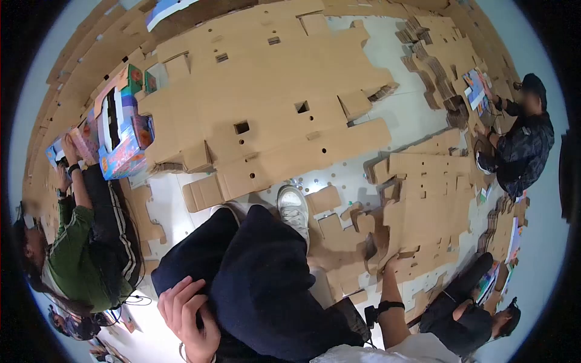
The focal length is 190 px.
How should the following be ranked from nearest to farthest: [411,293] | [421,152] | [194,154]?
[194,154] < [421,152] < [411,293]

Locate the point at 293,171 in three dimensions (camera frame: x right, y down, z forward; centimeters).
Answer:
(0.6, -1.4, 48.4)

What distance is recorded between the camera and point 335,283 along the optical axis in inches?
27.24

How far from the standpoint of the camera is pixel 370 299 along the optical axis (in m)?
0.67

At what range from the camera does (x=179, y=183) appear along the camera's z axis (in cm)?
64.0

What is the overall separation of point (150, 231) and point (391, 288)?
3.186ft

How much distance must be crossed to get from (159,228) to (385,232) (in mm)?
964

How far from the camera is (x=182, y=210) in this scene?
64.2cm

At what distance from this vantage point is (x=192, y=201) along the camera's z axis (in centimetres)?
45.1

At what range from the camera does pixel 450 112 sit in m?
0.67

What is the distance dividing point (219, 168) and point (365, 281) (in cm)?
76.7

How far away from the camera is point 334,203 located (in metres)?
0.68

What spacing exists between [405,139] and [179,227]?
3.400 feet

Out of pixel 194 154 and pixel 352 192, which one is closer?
pixel 194 154

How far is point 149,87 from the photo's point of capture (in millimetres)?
534

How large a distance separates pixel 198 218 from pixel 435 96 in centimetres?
121.6

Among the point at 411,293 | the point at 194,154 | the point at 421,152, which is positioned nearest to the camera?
the point at 194,154

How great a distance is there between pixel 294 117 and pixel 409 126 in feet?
1.90

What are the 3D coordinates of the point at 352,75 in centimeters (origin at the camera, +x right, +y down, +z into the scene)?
(18.9, -31.8, 49.4)

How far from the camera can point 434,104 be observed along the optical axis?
67.9 cm

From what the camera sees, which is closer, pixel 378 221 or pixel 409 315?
pixel 378 221

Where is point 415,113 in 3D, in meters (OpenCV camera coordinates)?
(0.598, -0.311, 0.714)
